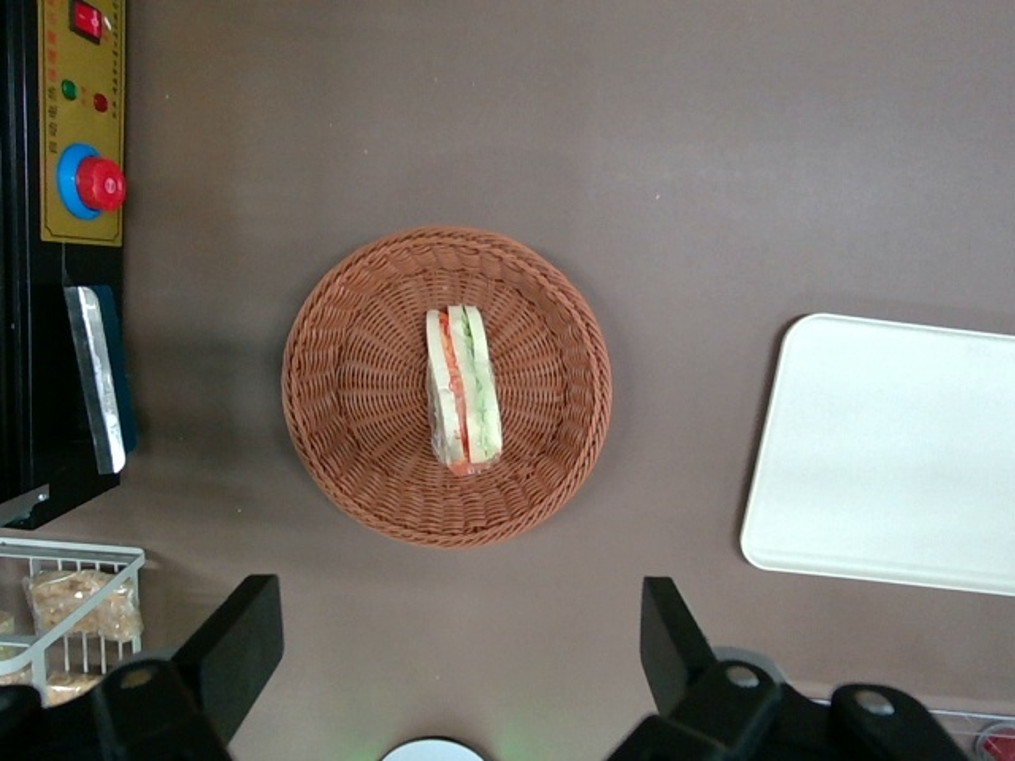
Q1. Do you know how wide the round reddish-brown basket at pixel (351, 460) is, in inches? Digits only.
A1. 11.5

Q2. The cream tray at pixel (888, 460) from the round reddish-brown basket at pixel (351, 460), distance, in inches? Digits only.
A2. 20.9

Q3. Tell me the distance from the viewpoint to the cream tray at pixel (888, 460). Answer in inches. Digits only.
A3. 24.0

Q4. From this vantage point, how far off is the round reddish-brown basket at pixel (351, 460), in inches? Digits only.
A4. 23.2

